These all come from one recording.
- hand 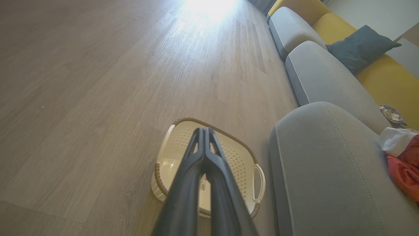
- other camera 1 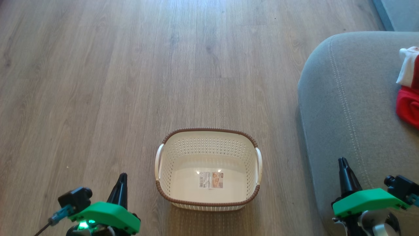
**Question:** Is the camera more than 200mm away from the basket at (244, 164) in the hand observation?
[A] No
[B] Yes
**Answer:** B

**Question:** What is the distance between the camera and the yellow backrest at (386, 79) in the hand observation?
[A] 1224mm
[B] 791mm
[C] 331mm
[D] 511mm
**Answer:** A

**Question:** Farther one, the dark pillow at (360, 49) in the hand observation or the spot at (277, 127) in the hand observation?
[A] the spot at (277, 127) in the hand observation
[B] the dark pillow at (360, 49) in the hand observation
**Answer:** B

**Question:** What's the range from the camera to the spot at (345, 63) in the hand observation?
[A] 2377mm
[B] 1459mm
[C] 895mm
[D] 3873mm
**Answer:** B

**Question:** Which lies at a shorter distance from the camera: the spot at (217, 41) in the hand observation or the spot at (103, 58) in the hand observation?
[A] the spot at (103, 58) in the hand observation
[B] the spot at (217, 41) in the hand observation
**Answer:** A

